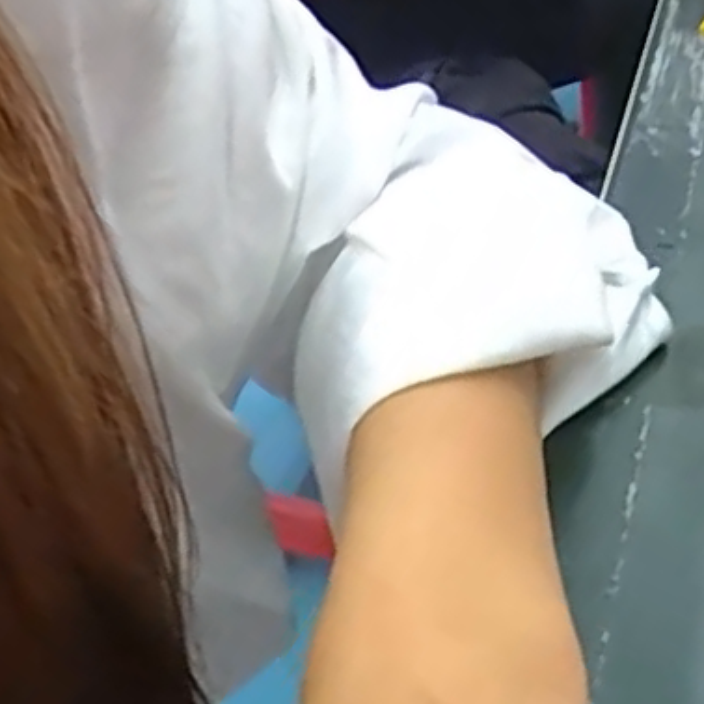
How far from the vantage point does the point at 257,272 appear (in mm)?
269

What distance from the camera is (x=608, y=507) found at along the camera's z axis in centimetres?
26.7

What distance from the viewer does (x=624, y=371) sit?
29.3 centimetres

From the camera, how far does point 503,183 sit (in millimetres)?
296

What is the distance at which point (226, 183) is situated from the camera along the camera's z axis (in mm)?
254

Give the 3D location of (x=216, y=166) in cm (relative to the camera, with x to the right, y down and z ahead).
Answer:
(-3.1, -4.3, 25.1)

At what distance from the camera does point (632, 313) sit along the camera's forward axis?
0.290 m

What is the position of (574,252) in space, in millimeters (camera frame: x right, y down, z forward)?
(59, -26, 280)

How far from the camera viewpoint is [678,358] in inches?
11.88

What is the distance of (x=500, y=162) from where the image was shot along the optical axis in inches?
11.93

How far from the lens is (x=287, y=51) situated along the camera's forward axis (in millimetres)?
266

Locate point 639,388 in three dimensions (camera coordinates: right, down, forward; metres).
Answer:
(0.080, 0.010, 0.292)
